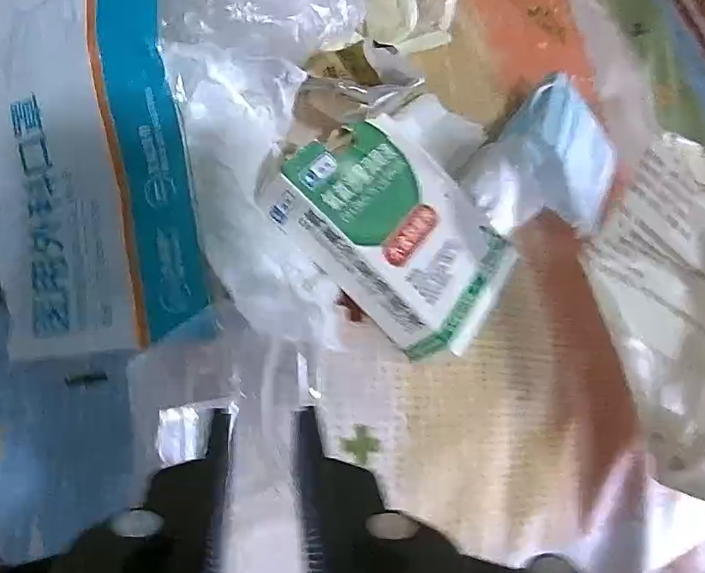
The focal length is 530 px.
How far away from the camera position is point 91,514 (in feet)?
0.51

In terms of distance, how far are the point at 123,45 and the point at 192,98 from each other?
0.03 meters

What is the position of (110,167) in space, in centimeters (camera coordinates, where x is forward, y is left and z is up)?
(16.5, 8.2, 4.2)

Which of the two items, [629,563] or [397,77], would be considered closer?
[397,77]

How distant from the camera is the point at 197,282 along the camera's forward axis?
0.556 feet

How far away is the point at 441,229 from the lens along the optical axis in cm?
21.6

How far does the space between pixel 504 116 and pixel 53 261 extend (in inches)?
10.10

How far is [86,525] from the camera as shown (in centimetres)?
15.4

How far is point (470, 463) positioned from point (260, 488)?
93mm

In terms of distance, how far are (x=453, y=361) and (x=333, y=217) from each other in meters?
0.09

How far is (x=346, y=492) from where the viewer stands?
0.289 ft

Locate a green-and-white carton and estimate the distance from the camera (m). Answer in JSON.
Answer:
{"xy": [383, 239], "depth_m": 0.199}

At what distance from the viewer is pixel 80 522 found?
153 millimetres

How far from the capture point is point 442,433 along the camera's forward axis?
0.22 m

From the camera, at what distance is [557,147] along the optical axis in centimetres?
25.2

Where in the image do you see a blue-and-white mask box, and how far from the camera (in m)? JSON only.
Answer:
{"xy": [74, 138], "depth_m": 0.165}

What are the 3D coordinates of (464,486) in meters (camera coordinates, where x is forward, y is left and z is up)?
(0.214, -0.051, -0.085)

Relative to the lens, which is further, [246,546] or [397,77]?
[397,77]
